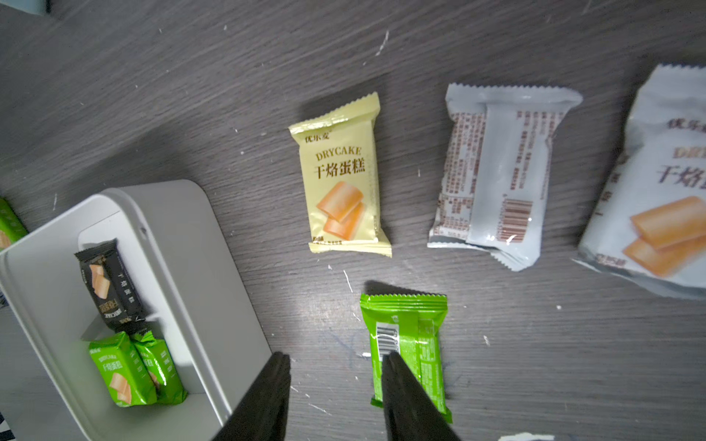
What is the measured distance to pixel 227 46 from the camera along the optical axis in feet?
0.532

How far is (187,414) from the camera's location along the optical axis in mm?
229

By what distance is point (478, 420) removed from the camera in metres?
0.173

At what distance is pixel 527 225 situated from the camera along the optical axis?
0.123m

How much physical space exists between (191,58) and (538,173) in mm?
221

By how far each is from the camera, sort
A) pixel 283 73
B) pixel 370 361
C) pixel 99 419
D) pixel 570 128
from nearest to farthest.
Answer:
pixel 570 128 < pixel 283 73 < pixel 370 361 < pixel 99 419

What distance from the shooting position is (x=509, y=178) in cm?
12.1

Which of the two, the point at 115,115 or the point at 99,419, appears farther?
the point at 99,419

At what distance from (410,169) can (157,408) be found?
32.1 cm

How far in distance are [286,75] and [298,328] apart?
0.173 m

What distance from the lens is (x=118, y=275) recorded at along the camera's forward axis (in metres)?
0.229

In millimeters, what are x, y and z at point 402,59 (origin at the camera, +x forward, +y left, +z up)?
(134, -32, 82)

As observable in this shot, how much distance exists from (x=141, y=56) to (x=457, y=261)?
262mm

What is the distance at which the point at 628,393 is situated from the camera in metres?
0.141

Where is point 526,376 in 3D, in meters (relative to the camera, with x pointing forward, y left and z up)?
(0.156, -0.115, -0.091)

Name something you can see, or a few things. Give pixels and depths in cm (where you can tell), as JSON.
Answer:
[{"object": "box", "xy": [199, 274], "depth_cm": 16.8}, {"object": "face-up white packet", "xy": [660, 183]}]

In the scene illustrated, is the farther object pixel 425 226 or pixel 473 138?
pixel 425 226

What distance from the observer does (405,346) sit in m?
0.159
